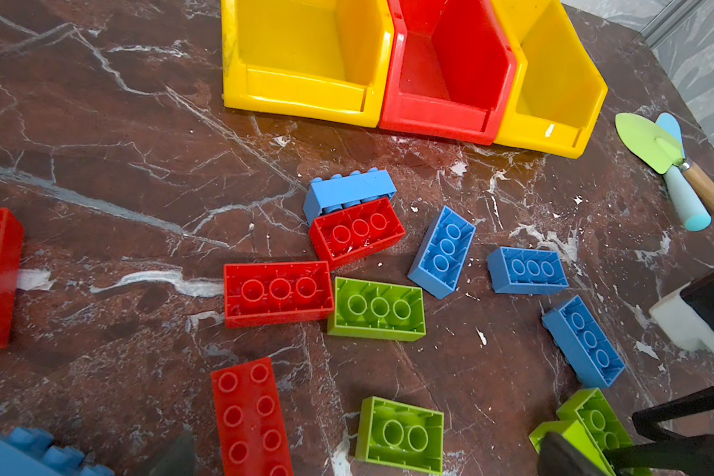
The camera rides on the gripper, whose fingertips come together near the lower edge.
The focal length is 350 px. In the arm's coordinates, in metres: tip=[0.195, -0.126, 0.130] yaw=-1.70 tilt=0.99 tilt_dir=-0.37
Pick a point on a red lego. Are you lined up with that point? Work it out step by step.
Red lego: at (247, 401)
Where the gripper would land if lowered straight down: (290, 455)
Gap right in the image ≈ -0.025 m
Gap up in the image ≈ 0.024 m
Image right, in the arm's axes = (cos(yaw), sin(yaw)) = (cos(-1.70), sin(-1.70)) = (-0.129, -0.992)
Image up, in the arm's axes = (-sin(yaw), cos(yaw)) = (0.992, -0.129)
Move = gap right * image right + gap up * image up = -0.025 * (-0.129, -0.992) + 0.024 * (0.992, -0.129) = (0.027, 0.022) m
Goal = tip + move = (0.195, -0.126) + (0.027, 0.022) = (0.222, -0.104) m
Distance to move = sqrt(0.027^2 + 0.022^2) = 0.035 m
Lined up (within 0.02 m)? 0.035 >= 0.02, so no
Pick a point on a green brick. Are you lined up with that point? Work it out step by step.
Green brick: at (400, 438)
Where the gripper would land if lowered straight down: (290, 455)
Gap right in the image ≈ 0.062 m
Gap up in the image ≈ 0.008 m
Image right, in the arm's axes = (cos(yaw), sin(yaw)) = (cos(-1.70), sin(-1.70)) = (-0.129, -0.992)
Image up, in the arm's axes = (-sin(yaw), cos(yaw)) = (0.992, -0.129)
Move = gap right * image right + gap up * image up = 0.062 * (-0.129, -0.992) + 0.008 * (0.992, -0.129) = (0.000, -0.063) m
Goal = tip + move = (0.195, -0.126) + (0.000, -0.063) = (0.195, -0.189) m
Distance to move = sqrt(0.000^2 + (-0.063)^2) = 0.063 m
Lined up (within 0.02 m)? 0.063 >= 0.02, so no
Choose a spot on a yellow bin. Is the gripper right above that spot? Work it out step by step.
Yellow bin: at (306, 19)
Where the gripper would land if lowered straight down: (290, 455)
Gap right in the image ≈ -0.015 m, ignoring height (the point only appears right of the landing spot because of the viewpoint)
Gap up in the image ≈ 0.364 m
Image right, in the arm's axes = (cos(yaw), sin(yaw)) = (cos(-1.70), sin(-1.70)) = (-0.129, -0.992)
Image up, in the arm's axes = (-sin(yaw), cos(yaw)) = (0.992, -0.129)
Move = gap right * image right + gap up * image up = -0.015 * (-0.129, -0.992) + 0.364 * (0.992, -0.129) = (0.363, -0.032) m
Goal = tip + move = (0.195, -0.126) + (0.363, -0.032) = (0.558, -0.158) m
Distance to move = sqrt(0.363^2 + (-0.032)^2) = 0.364 m
Lined up (within 0.02 m)? 0.364 >= 0.02, so no
